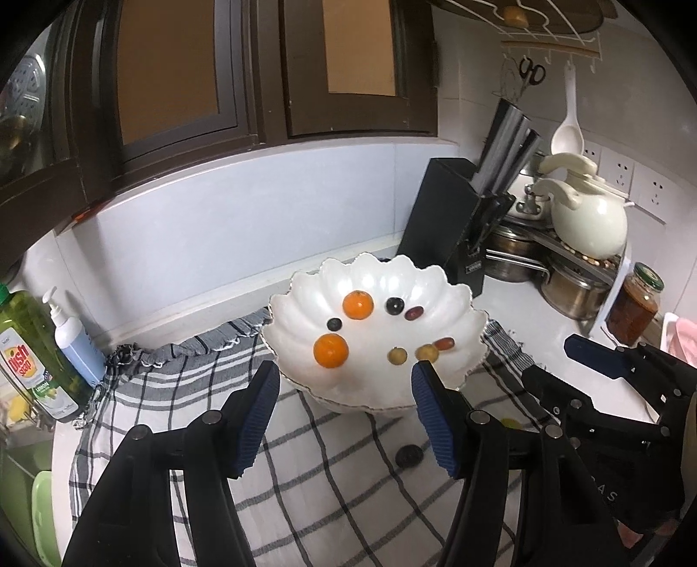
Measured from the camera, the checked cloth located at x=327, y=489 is 21 centimetres away.
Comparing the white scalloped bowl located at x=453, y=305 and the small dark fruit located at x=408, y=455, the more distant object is the white scalloped bowl.
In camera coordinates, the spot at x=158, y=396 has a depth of 30 centimetres.
